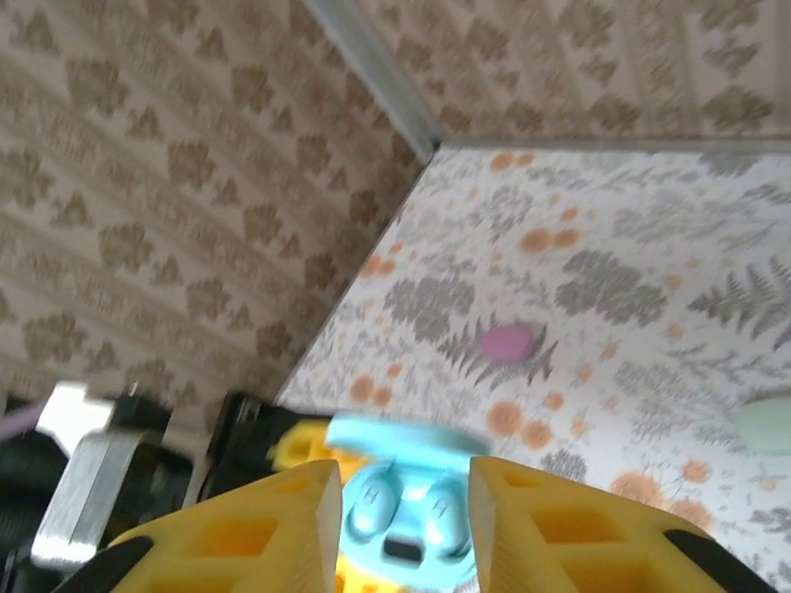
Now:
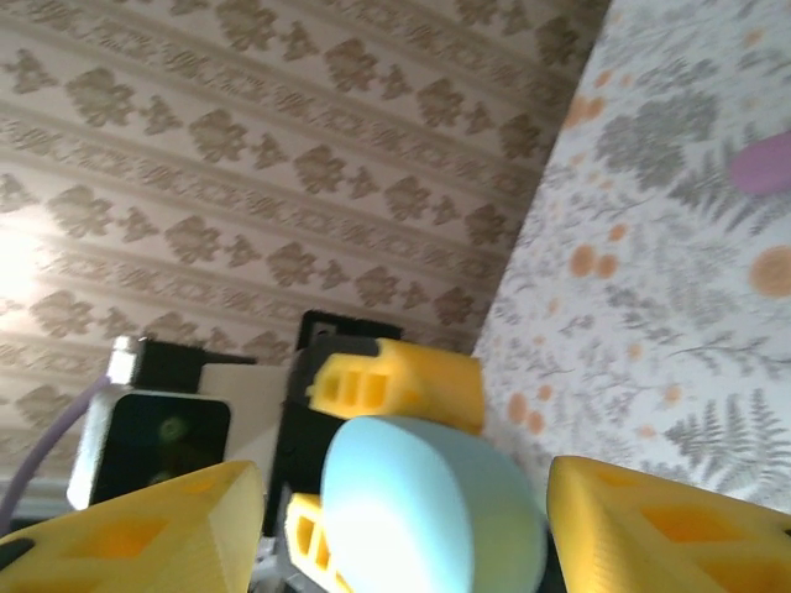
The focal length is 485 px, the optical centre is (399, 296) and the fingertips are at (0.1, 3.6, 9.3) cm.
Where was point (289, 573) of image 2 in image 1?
out of view
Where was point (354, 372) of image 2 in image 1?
[309, 437]
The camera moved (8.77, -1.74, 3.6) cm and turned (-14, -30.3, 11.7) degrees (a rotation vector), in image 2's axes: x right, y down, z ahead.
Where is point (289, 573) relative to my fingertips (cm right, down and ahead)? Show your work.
Same point in image 1: out of view, so can't triangulate
Depth ≈ 15.2 cm
Right of the camera = (x - centre x) × depth / focal length = (289 - 399) × 15.2 / 485 = -3.4 cm
Down from the camera = (y - centre y) × depth / focal length = (573 - 296) × 15.2 / 485 = 8.7 cm
From the fingertips = (right, down, depth) - fingertips = (-3.4, 8.7, 15.2) - (0.1, 3.6, 9.3) = (-3.5, 5.1, 5.9) cm
Would closing now pinch that exact spot? no
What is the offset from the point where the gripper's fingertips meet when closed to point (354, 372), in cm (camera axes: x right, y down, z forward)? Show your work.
Same point in image 1: (309, 437)
Lens distortion: small
Corrected for the turn = (309, 437) rotated by (14, 30.3, -11.7) degrees = (591, 305)
Shift in x = 591 - 354 = 237 px
Pixels from centre = 591 - 399 = 192 px
Depth = (focal length × move right - pixels from centre × move ahead) / shift = (485 × 8.77 - 192 × 3.6) / 237 = (4253.45 - 691.2) / 237 = 3562.25 / 237 = 15.0 cm
Right of the camera = (x - centre x) × depth / focal length = (354 - 399) × 15.0 / 485 = -1.4 cm
Down from the camera = (y - centre y) × depth / focal length = (372 - 296) × 15.0 / 485 = 2.4 cm
From the fingertips = (right, down, depth) - fingertips = (-1.4, 2.4, 15.0) - (0.1, 3.6, 9.3) = (-1.5, -1.2, 5.7) cm
Would closing now pinch that exact spot? no
